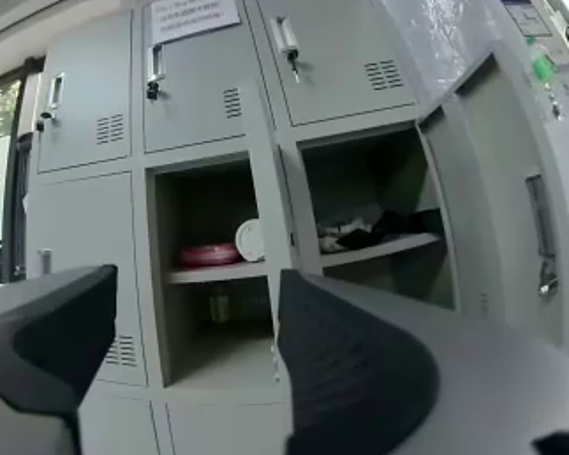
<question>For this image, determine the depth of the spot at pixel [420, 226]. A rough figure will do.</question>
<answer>58 cm</answer>
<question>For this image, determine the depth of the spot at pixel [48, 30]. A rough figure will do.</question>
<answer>92 cm</answer>
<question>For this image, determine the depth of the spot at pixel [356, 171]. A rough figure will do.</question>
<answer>87 cm</answer>
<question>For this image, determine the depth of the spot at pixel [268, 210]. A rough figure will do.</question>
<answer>22 cm</answer>
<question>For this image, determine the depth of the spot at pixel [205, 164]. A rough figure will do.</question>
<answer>48 cm</answer>
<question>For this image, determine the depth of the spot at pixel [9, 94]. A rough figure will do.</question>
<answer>112 cm</answer>
